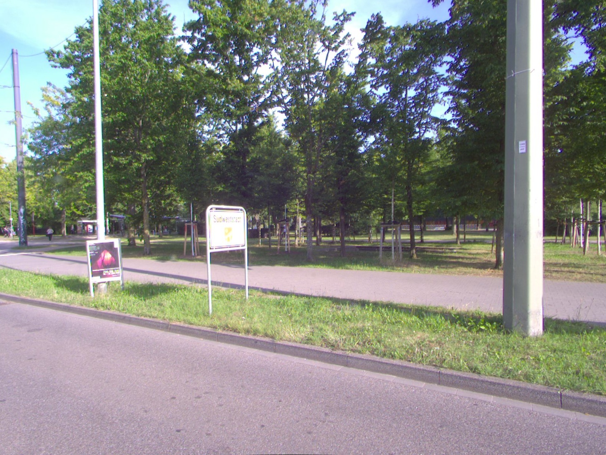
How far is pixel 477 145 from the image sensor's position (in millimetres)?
9671

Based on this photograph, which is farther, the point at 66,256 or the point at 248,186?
the point at 66,256

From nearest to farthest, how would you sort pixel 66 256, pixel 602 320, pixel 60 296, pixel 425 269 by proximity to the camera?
pixel 602 320, pixel 60 296, pixel 425 269, pixel 66 256

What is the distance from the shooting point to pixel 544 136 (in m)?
4.71

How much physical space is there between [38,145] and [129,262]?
1308 centimetres

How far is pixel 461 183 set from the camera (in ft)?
43.2

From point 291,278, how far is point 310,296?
234 centimetres

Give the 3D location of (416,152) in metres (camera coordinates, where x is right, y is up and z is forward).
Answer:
(3.56, 2.27, 11.90)

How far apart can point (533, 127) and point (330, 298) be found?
401 cm

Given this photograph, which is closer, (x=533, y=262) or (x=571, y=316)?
(x=533, y=262)

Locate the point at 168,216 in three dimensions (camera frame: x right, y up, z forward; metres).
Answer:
(-7.97, 0.62, 21.70)

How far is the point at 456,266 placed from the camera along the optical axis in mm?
11300

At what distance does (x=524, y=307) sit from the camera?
185 inches

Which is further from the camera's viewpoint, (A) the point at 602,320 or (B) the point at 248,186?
(B) the point at 248,186

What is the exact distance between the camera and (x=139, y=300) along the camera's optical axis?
7.23m

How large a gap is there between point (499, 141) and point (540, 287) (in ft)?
21.9

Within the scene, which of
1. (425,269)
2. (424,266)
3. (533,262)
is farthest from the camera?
(424,266)

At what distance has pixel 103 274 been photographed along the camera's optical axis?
8.02 meters

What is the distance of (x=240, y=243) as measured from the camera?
669cm

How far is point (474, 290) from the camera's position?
24.7ft

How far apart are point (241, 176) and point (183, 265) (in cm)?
380

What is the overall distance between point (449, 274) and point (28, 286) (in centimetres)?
1081

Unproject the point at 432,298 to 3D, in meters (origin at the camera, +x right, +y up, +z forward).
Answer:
(2.39, -1.26, 6.95)
